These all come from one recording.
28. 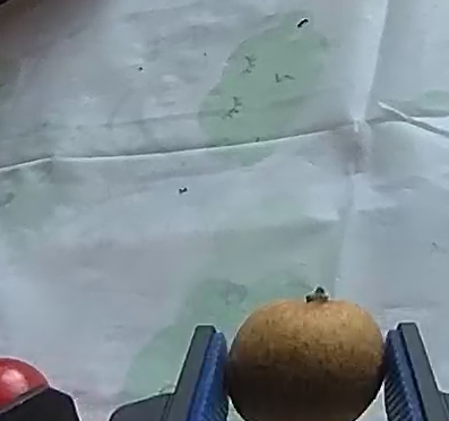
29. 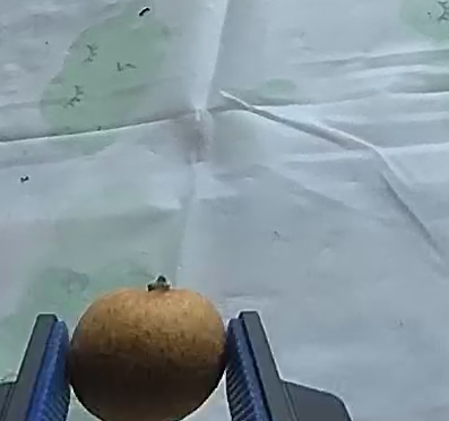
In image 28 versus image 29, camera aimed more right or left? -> left
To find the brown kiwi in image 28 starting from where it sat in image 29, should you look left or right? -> right
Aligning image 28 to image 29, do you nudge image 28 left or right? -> left
